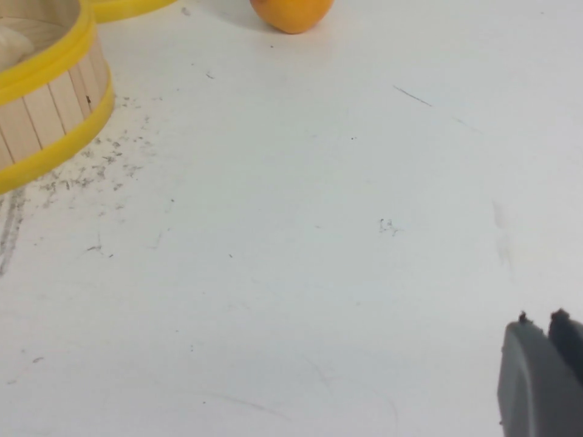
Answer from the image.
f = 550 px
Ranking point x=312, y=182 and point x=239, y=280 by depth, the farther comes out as point x=312, y=182.
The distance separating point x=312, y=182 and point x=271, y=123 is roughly 7.3 cm.
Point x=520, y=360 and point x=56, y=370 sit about 21.6 cm from each other.
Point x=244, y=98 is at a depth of 41.4 cm.
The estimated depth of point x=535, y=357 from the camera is 9.1 cm.
